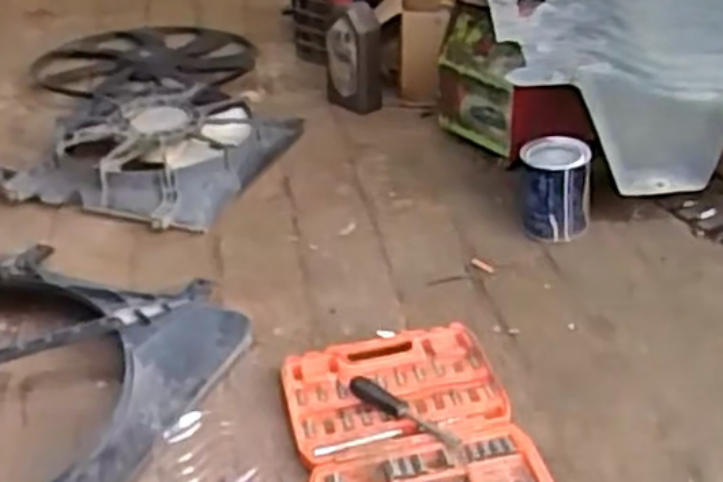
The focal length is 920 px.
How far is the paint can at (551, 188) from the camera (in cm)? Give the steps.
Opposite edges: (555, 136), (555, 242)
Real size ≈ 16.5 cm
Size in the image = 242 - 136 = 106 px
Depth = focal length * real size / size in the image = 920 * 16.5 / 106 = 143.2 cm
